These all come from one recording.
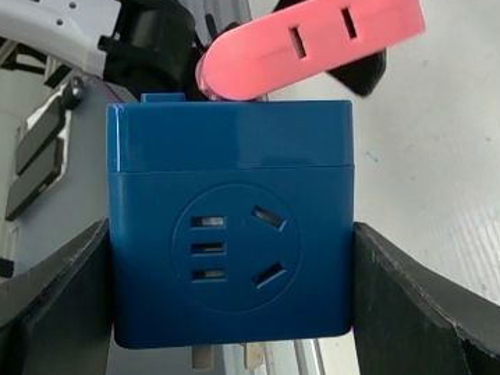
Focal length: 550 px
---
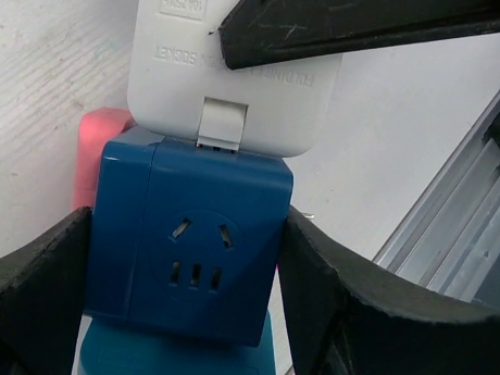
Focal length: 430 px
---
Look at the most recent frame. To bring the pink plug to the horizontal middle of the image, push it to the right.
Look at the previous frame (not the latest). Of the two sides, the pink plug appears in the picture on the right.
